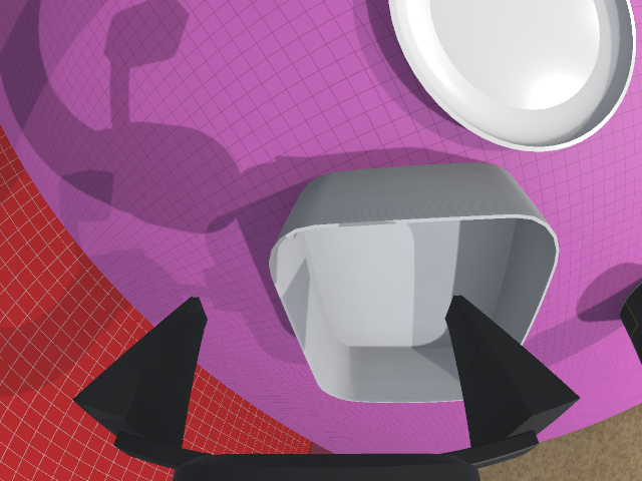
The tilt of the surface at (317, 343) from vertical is 0°.
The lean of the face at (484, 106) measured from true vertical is 72°.
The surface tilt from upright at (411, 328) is 90°.
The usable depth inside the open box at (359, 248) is 57 mm.
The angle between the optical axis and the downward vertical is 38°.
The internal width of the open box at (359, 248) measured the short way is 146 mm.
